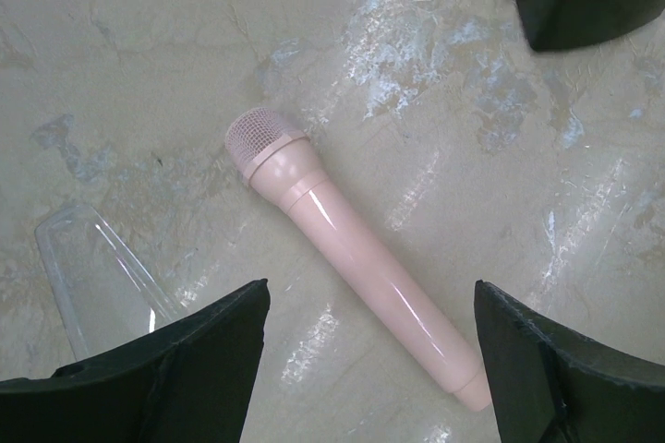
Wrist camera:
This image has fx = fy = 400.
gripper to the peach-pink microphone at 272,152: go left or go right? Tell me briefly.
Relative to the gripper, the peach-pink microphone at 272,152 is on the left.
Is the peach-pink microphone at 272,152 beyond where the jaws end up after a 46 millimetres advance along their pointing direction?
Yes
